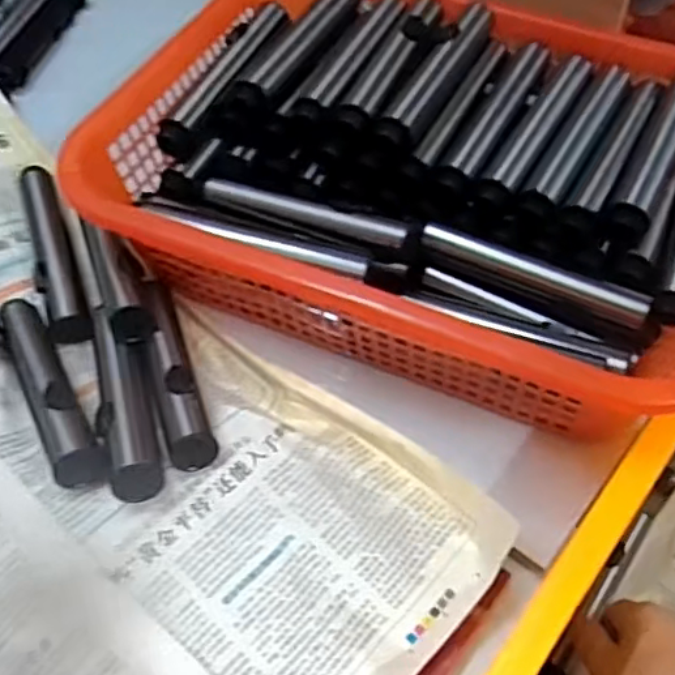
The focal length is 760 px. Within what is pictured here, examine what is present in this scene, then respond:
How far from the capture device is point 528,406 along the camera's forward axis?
42.1cm

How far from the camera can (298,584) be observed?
38.4 centimetres

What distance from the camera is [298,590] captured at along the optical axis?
0.382 m

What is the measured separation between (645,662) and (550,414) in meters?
0.157

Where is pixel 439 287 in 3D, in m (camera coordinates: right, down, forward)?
(0.065, -0.032, 0.483)

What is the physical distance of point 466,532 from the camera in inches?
14.86

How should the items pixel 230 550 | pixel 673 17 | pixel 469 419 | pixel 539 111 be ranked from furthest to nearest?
pixel 673 17
pixel 539 111
pixel 469 419
pixel 230 550

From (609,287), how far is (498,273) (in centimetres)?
6.8

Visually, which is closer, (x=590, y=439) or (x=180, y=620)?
(x=180, y=620)

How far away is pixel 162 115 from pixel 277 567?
302mm

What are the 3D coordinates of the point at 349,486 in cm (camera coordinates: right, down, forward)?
(0.6, 7.9, 40.0)

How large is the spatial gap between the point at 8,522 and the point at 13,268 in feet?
0.688

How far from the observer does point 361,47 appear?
20.51 inches

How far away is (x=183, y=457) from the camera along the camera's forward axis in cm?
39.5

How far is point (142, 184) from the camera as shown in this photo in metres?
0.509

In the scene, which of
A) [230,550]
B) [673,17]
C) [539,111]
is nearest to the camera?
[230,550]

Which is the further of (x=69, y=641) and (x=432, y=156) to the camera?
(x=432, y=156)

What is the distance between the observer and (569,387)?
15.04 inches

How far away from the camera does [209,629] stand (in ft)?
1.213

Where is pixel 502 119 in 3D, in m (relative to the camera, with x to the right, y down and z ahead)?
(0.110, -0.145, 0.503)

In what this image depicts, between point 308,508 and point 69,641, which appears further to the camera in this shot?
point 308,508

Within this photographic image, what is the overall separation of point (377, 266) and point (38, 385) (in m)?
0.212

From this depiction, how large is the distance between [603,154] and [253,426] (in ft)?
0.904
